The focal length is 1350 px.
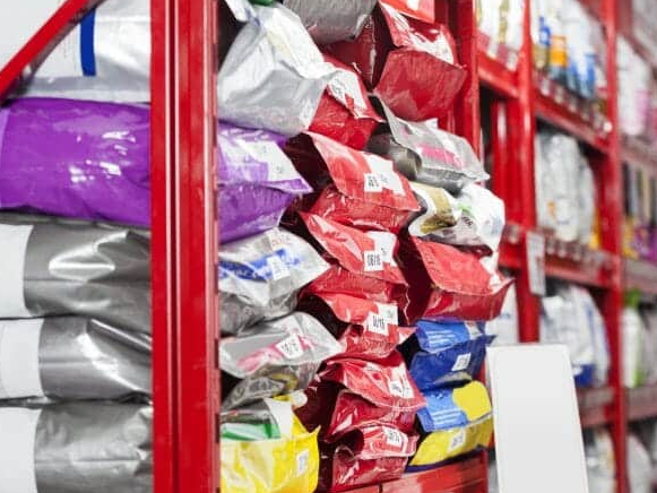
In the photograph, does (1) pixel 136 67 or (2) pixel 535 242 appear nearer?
(1) pixel 136 67

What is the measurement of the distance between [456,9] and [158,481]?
191 centimetres

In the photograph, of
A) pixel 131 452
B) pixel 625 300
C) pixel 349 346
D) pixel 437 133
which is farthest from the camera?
pixel 625 300

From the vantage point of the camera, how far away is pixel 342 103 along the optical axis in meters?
2.74

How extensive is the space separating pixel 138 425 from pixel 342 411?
69 cm

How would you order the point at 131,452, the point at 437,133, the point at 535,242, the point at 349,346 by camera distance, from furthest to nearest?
1. the point at 535,242
2. the point at 437,133
3. the point at 349,346
4. the point at 131,452

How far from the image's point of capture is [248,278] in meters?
2.32

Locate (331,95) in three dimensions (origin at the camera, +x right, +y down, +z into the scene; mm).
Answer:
(7, -303, 2705)

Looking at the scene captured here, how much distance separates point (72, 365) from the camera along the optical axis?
7.04 ft

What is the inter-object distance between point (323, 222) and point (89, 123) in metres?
0.62

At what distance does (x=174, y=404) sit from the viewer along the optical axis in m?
2.12

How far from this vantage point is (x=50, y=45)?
86.3 inches

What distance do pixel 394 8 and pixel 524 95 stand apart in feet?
4.30

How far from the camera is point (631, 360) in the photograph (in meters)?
6.03

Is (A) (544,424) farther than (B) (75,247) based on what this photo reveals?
Yes

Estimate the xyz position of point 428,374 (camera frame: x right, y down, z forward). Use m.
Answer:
(0.23, 0.30, 3.17)

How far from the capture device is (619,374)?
554cm

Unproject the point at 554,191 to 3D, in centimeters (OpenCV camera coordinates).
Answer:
(82, -20, 492)

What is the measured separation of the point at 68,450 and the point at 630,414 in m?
4.05

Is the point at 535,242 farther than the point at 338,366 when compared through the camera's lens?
Yes

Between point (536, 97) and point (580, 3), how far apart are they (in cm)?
83

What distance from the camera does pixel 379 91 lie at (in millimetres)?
3067

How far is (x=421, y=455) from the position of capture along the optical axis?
311cm
